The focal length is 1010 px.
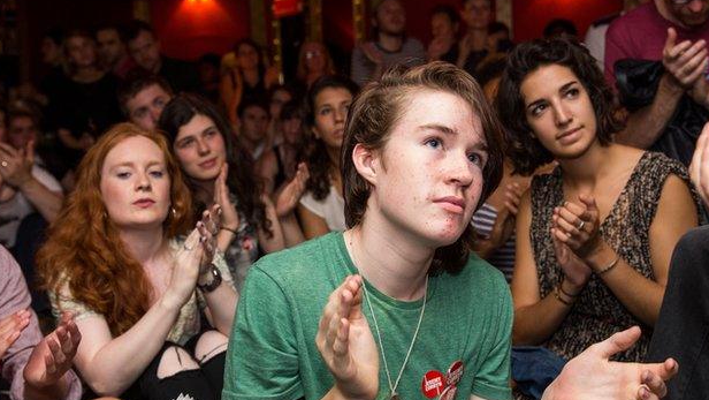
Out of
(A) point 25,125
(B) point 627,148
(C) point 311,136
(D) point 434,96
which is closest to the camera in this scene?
(D) point 434,96

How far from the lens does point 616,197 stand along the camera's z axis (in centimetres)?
265

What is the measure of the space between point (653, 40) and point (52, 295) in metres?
2.07

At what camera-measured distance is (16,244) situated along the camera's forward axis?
14.1ft

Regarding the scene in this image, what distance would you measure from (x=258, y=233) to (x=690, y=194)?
1.66 m

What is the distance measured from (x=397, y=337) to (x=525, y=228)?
3.64 feet

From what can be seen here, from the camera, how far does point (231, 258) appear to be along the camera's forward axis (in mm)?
3568

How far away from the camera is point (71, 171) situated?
17.5ft

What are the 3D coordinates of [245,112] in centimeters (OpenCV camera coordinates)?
(-65, -52, 602)

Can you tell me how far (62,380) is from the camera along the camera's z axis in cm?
244

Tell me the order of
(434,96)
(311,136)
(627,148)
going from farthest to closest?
(311,136)
(627,148)
(434,96)

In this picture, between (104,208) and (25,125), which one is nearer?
(104,208)

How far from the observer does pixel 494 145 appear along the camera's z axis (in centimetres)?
182

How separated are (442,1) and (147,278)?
29.1 feet

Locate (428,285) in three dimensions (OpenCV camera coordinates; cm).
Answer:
(14, 16, 186)

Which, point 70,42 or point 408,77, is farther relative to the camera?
point 70,42

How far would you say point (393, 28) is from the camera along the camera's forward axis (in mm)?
6947

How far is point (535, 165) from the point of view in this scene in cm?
293

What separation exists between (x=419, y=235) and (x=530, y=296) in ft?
3.67

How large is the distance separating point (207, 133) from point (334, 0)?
4980 millimetres

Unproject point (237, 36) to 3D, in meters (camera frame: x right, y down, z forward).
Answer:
(-1.40, -1.96, 12.07)

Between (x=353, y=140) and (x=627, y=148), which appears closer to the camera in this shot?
(x=353, y=140)

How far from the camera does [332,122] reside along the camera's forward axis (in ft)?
12.9
